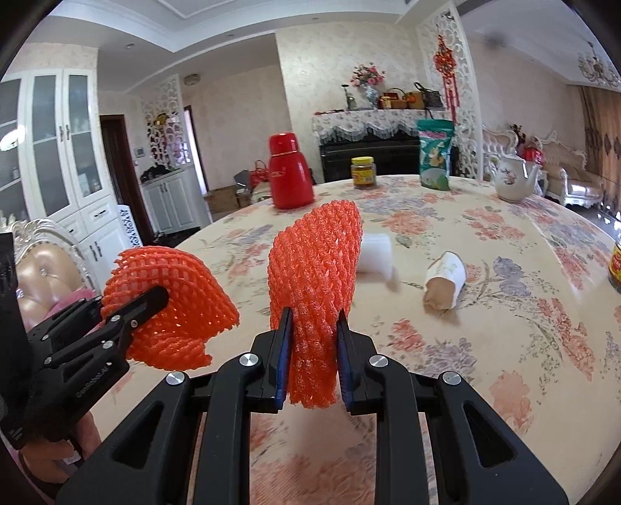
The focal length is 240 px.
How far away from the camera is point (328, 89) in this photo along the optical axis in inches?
90.15

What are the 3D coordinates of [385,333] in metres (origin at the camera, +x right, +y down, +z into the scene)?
(0.083, 0.086, 0.251)

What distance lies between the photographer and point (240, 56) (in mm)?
2416

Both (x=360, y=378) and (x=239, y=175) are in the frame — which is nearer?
(x=360, y=378)

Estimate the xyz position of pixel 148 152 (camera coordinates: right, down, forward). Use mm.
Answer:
(-2513, -1599, 2779)

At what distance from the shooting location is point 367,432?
153 mm

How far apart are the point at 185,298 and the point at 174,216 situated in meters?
3.477

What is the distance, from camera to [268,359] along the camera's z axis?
79 millimetres

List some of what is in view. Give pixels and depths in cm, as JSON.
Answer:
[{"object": "floral table", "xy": [505, 310], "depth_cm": 22.9}, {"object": "crumpled paper cup", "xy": [444, 281], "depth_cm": 24.3}]

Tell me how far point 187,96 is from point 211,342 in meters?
4.785

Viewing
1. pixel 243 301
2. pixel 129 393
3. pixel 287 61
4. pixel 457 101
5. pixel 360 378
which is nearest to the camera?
pixel 360 378

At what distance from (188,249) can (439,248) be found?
1.935ft

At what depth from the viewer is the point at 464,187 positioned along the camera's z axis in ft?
2.327

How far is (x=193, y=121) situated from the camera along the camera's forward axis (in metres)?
3.482

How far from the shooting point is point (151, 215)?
2.953 metres

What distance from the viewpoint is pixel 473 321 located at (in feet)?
0.760

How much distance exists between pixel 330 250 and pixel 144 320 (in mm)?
131

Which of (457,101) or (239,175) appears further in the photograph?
(239,175)
